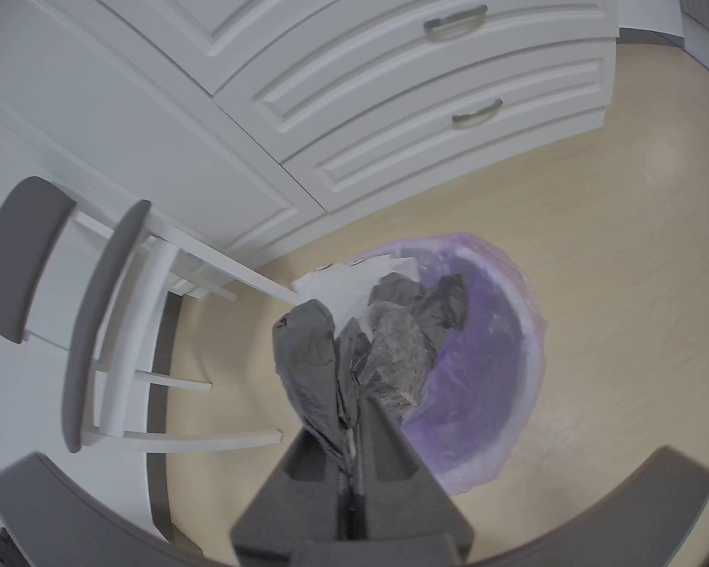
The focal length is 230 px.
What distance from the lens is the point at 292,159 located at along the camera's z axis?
413 millimetres

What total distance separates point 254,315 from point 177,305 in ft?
2.219

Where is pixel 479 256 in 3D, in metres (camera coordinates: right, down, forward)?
(0.110, -0.023, 0.187)

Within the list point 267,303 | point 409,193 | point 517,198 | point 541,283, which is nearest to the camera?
point 541,283

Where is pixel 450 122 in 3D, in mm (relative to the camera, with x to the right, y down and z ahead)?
(193, -314, 369)

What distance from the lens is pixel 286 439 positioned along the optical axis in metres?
0.471

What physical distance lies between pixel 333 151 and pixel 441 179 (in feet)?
0.902

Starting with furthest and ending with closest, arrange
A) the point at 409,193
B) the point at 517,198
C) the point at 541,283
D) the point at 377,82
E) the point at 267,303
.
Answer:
the point at 267,303 > the point at 409,193 > the point at 517,198 > the point at 541,283 > the point at 377,82

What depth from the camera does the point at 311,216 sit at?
0.569m

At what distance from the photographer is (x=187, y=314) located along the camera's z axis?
94.9 cm

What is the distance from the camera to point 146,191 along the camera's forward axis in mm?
395

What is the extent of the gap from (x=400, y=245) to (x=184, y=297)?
126.3 centimetres

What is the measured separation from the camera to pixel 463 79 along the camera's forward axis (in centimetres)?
28.9

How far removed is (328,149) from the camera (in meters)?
0.406

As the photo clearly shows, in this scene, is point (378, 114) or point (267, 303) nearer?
point (378, 114)

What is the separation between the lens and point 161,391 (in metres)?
0.787

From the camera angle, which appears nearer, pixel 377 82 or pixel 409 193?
pixel 377 82

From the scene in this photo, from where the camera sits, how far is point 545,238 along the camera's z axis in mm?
362

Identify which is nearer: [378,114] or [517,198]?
[378,114]

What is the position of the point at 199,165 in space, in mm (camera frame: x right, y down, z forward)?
(-323, -244, 379)

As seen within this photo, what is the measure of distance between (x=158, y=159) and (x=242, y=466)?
79.1 cm

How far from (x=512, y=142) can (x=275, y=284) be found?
0.630m

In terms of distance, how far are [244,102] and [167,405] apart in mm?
1209
